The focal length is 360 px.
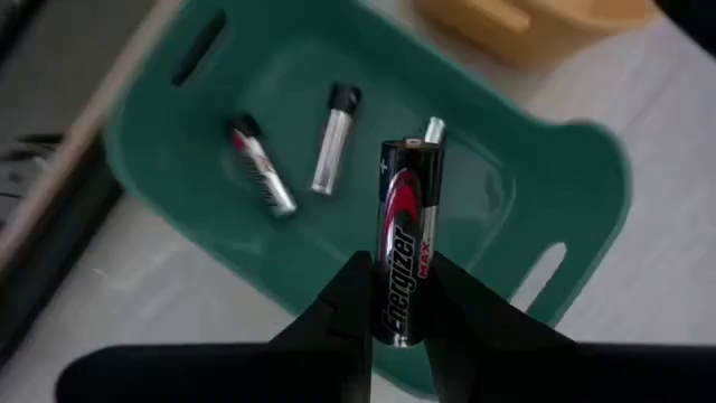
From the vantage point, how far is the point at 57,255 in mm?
167

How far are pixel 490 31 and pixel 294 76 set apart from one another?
0.086 meters

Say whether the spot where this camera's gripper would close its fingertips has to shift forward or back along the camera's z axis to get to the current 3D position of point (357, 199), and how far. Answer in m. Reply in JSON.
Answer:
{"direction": "forward", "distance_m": 0.056}

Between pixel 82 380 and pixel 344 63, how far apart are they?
154 millimetres

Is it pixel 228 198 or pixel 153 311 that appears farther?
pixel 153 311

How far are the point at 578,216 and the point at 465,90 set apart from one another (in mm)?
60

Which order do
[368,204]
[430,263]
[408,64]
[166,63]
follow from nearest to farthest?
[430,263] < [166,63] < [408,64] < [368,204]

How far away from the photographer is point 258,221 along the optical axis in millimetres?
147

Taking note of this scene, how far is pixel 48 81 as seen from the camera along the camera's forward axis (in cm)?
17.4

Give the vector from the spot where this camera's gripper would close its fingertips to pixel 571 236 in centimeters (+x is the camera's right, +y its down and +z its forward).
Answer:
(6.1, -0.8, 1.2)

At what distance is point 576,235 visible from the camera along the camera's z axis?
119 mm

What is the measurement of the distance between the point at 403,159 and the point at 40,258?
18.3 centimetres

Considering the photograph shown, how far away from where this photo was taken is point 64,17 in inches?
6.84

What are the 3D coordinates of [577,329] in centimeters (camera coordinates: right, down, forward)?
(9.9, 5.7, 16.4)

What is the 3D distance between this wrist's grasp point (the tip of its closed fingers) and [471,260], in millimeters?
69

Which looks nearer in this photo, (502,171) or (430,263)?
(430,263)

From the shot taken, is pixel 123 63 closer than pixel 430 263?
No

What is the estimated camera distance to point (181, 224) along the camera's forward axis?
4.29 inches

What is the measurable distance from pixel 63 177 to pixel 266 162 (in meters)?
0.097

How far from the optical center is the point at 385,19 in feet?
0.426

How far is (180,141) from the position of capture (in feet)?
0.451

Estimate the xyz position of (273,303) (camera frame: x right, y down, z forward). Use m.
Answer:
(-0.041, 0.046, 0.170)

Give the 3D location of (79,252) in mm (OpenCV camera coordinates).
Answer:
(-135, 23, 173)

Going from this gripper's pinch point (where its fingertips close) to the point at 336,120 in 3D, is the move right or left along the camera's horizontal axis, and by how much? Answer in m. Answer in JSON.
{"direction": "left", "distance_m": 0.020}

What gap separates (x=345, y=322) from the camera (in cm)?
6.4

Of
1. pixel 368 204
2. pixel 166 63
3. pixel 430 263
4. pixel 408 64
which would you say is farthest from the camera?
pixel 368 204

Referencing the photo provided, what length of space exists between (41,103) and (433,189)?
0.201 meters
